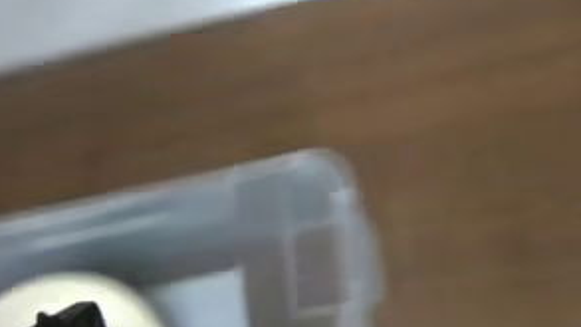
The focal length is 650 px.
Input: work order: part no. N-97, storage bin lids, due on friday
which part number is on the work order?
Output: N-97
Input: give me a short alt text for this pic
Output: blurry view of a clear plastic bin on wood
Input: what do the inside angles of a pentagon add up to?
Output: they add up to 540 degrees.
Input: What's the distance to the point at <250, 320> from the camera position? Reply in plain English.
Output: Around 54.4 cm.
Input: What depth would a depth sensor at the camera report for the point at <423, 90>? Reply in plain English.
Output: It's roughly 54.5 cm from the lens.
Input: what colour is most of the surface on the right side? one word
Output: brown
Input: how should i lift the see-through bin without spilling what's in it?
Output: keep it level, use both sides
